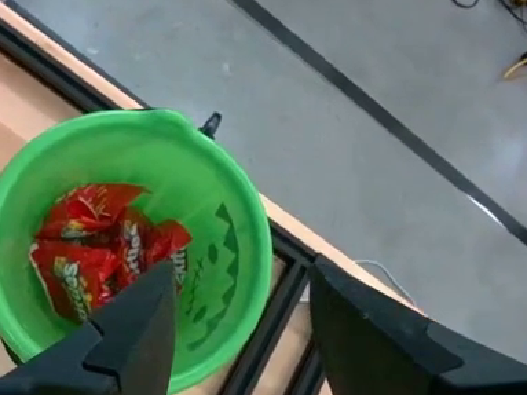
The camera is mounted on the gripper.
(1) how far do the fingers have to go forward to get to the green pail located at column 229, row 262
(Unit: centimeters) Reply in plain English.
Solution: 18.8 centimetres.
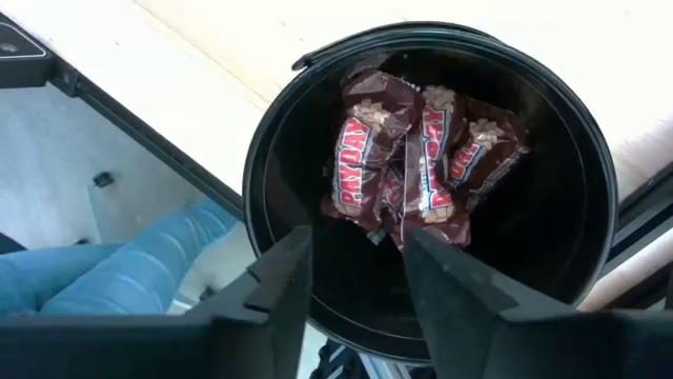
(2) how far do the fingers have to go forward to get to the black bowl located at column 547, row 242
(Unit: centimeters) Reply in plain English.
Solution: 4.0 centimetres.
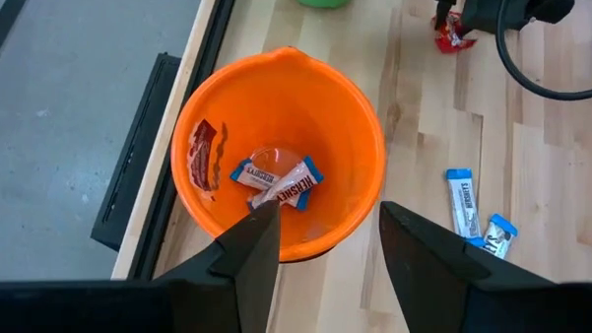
(3) how far do the fingers have to go forward to get to the orange pail located at column 354, row 126
(Unit: centimeters) Reply in plain English.
Solution: 18.1 centimetres.
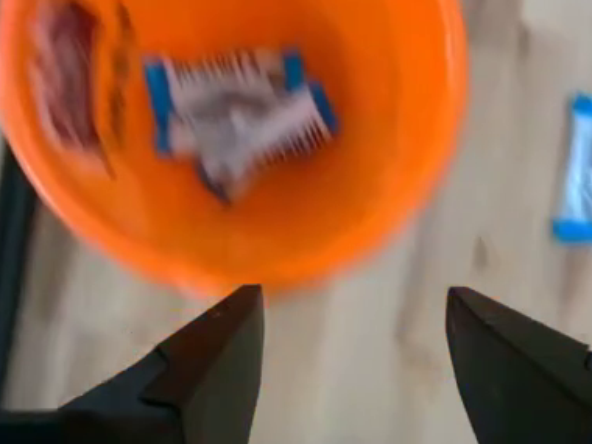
(4) how far do the fingers have to go forward to get to the blue-and-white bar located at column 232, row 111
(Unit: centimeters) Reply in plain English.
Solution: 19.1 centimetres.
